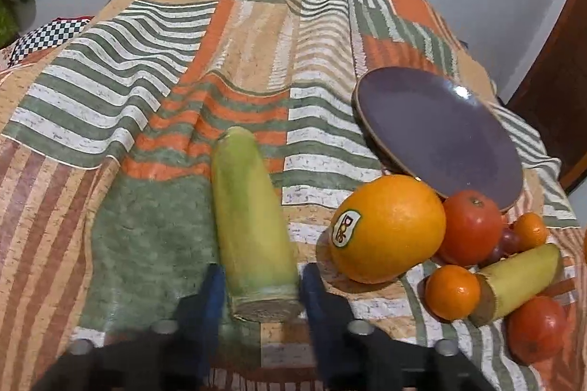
Which of the image's two halves, right or left, should you print if you want the tomato at (472, 227) out of the print?
=> Left.
If the green-yellow corn cob and the mandarin at (452, 292) swapped places, which way would the mandarin at (452, 292) have to move across the image, right or left?
=> Left.
Two claims: the mandarin at (452, 292) is to the left of the green-yellow corn cob, or the mandarin at (452, 292) is to the right of the green-yellow corn cob, from the camera's view. Which direction appears in the false claim: left or right?
=> Left.
Viewed upside down, would the mandarin at (452, 292) look lower in the photo than the tomato at (472, 227)?
=> No.
Which side, right or left, should the arm veer to deliberately nudge the plate at (439, 130)?
=> Right.
